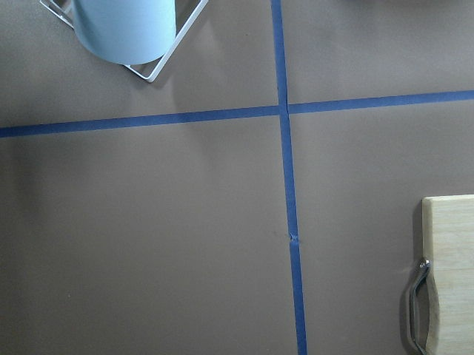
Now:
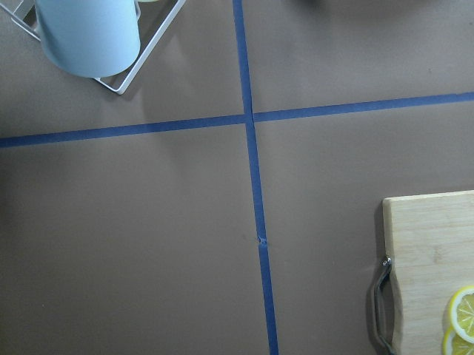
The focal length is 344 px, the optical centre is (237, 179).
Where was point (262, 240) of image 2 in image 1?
[294, 237]
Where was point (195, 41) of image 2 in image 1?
[230, 26]
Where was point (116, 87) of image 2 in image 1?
[146, 75]
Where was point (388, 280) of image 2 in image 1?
[424, 283]
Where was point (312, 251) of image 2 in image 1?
[346, 250]
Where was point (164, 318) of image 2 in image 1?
[190, 313]
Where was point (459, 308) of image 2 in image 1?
out of view
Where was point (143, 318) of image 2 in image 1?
[169, 313]
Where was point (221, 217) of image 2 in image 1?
[251, 213]
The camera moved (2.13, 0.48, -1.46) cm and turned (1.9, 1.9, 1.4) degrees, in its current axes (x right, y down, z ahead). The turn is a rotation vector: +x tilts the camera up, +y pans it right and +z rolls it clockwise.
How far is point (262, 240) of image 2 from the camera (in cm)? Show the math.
Same point in image 1: (294, 237)
Lens distortion: small
Corrected for the turn = (294, 237) rotated by (-1.9, -1.9, -1.4) degrees = (284, 247)
Disparity in x = 284 - 262 = 22 px
Pixels from centre = 284 - 237 = 47 px
Depth = (focal length · move right - pixels from centre · move ahead) / disparity = (344 · 2.13 - 47 · (-1.46)) / 22 = (732.72 - (-68.62)) / 22 = 801.34 / 22 = 36.4 cm
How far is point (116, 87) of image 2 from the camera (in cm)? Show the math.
Same point in image 1: (146, 75)
Lens distortion: small
Corrected for the turn = (146, 75) rotated by (-1.9, -1.9, -1.4) degrees = (132, 89)
Disparity in x = 132 - 116 = 16 px
Pixels from centre = 132 - 237 = -105 px
Depth = (focal length · move right - pixels from centre · move ahead) / disparity = (344 · 2.13 - (-105) · (-1.46)) / 16 = (732.72 - 153.3) / 16 = 579.42 / 16 = 36.2 cm
